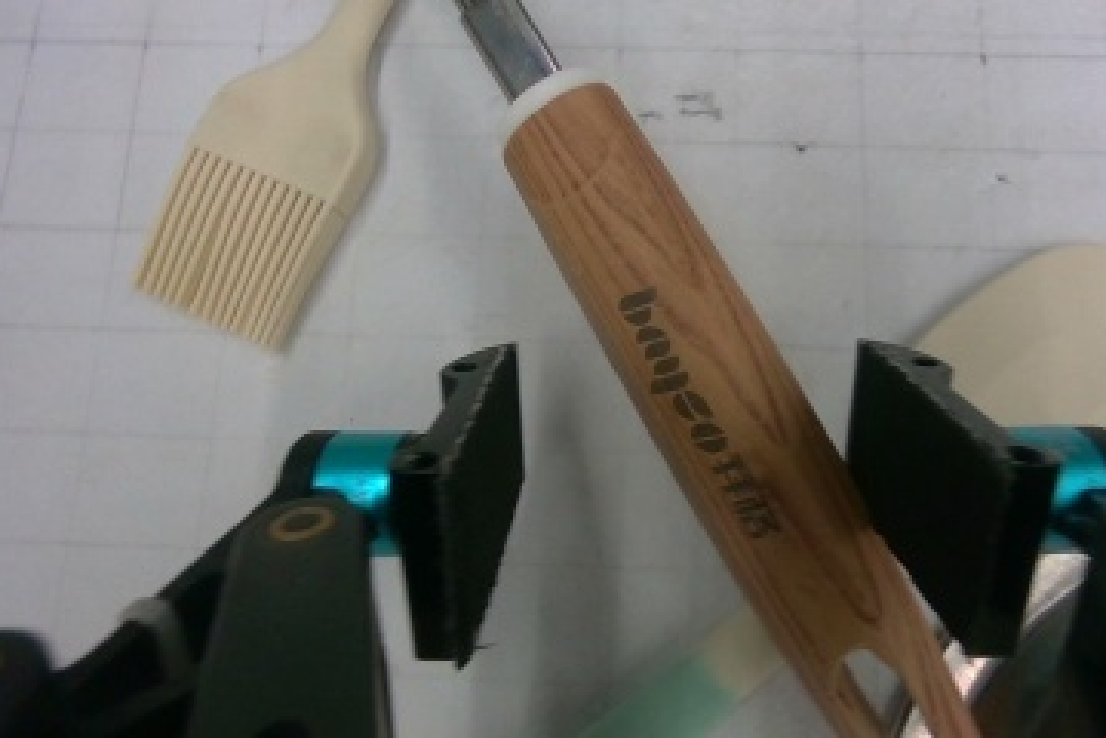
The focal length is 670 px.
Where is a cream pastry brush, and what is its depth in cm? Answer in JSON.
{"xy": [262, 192], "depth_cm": 12.1}
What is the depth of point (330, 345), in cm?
12.3
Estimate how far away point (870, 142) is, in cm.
12.7
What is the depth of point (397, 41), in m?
0.13
